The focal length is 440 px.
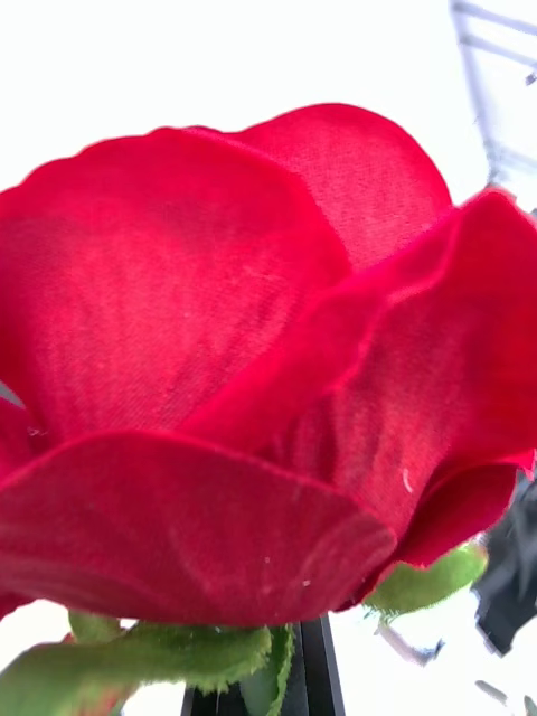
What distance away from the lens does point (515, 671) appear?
0.690 m

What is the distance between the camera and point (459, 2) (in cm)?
305.8

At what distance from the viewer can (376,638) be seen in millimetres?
590

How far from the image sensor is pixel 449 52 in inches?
128.88

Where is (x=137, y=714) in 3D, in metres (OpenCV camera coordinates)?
(-0.108, 0.300, 0.365)

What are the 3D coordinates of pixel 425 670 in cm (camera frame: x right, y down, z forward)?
(21.4, 41.9, 58.1)

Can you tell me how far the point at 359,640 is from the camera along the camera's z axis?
56.7 centimetres

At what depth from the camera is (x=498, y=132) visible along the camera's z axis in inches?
165.06

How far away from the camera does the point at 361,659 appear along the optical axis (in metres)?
0.542

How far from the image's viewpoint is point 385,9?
2.403 m

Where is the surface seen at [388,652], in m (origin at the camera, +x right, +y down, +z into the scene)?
(0.163, 0.392, 0.576)

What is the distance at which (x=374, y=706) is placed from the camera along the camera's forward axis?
1.622 feet
